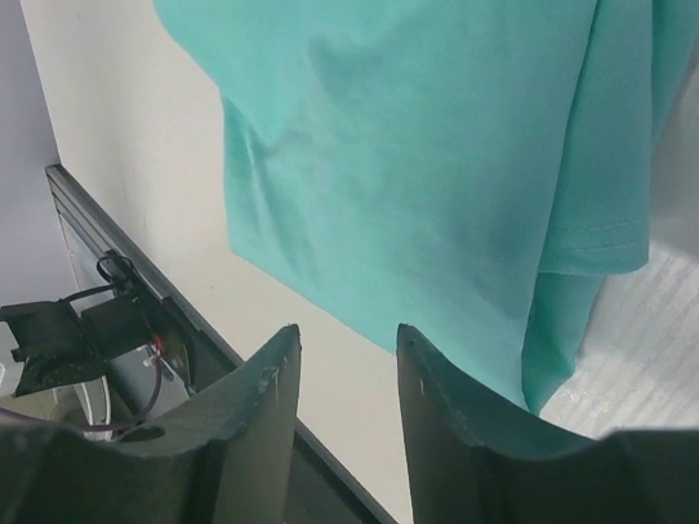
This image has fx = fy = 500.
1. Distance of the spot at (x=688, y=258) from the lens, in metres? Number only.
0.149
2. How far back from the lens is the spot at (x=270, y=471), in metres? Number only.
0.096
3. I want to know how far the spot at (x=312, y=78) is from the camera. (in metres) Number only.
0.195
